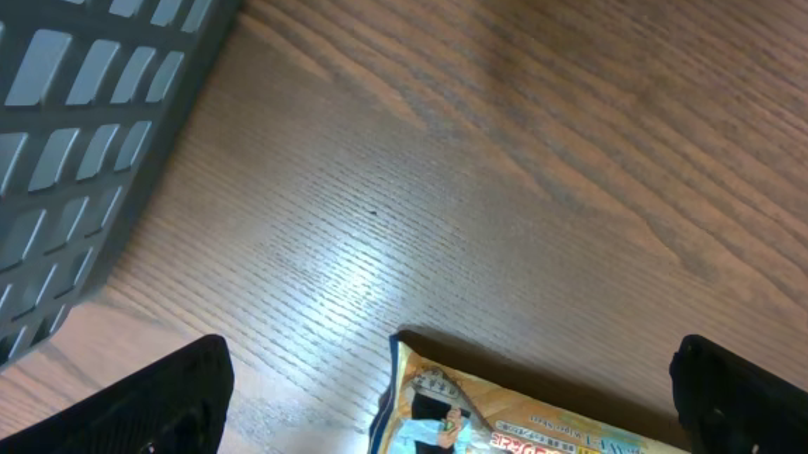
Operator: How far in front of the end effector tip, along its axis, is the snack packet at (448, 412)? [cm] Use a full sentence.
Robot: The axial distance from the jaws to the snack packet at (448, 412) is 9.8 centimeters.
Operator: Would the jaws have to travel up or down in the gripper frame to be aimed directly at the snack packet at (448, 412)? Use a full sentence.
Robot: For pointing at the snack packet at (448, 412), the required vertical shift in the gripper frame is down.
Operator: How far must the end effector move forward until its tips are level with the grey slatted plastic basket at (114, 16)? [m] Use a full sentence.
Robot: The grey slatted plastic basket at (114, 16) lies ahead of the gripper tips, along the gripper axis, by 0.096 meters.
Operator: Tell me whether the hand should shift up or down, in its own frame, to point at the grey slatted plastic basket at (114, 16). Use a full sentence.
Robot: In the gripper frame, the vertical direction toward the grey slatted plastic basket at (114, 16) is up.
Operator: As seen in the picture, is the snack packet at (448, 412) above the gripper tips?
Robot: No.
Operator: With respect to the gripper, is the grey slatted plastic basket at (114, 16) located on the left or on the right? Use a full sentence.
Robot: In this image, the grey slatted plastic basket at (114, 16) sits on the gripper's left.
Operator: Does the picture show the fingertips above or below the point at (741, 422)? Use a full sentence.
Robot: The fingertips appear above the point at (741, 422) in the picture.
